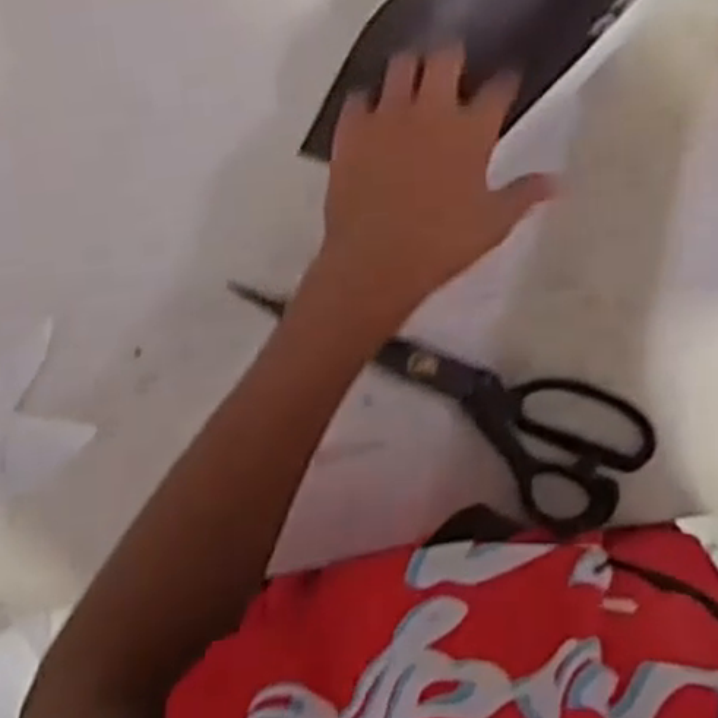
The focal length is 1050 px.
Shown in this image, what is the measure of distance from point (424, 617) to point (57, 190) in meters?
0.350

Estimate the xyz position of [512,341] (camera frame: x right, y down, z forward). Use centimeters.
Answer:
(8.5, -1.0, 59.5)

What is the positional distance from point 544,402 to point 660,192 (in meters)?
0.133

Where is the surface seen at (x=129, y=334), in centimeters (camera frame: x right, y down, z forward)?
(-13.4, -1.4, 60.7)

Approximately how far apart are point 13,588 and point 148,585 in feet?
0.573

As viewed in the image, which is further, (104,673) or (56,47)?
(56,47)

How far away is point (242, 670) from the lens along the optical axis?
42.5 cm

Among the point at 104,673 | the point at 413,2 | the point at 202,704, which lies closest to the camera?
the point at 202,704

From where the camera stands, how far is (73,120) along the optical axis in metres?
0.602

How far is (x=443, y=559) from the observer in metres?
0.436

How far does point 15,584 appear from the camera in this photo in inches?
23.82

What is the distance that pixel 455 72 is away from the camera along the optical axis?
0.534m

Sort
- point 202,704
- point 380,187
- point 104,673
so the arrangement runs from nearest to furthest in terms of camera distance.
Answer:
1. point 202,704
2. point 104,673
3. point 380,187

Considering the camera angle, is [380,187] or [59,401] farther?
[59,401]

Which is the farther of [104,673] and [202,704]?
[104,673]

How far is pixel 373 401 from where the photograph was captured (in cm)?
60.7

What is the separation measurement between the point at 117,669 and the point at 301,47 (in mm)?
353

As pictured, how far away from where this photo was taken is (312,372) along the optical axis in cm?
50.0

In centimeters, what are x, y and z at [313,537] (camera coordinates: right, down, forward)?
(-2.6, 10.4, 61.1)

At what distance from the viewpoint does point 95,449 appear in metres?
0.607

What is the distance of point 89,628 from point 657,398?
13.10 inches

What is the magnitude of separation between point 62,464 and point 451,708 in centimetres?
34.0

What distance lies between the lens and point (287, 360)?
0.500 metres
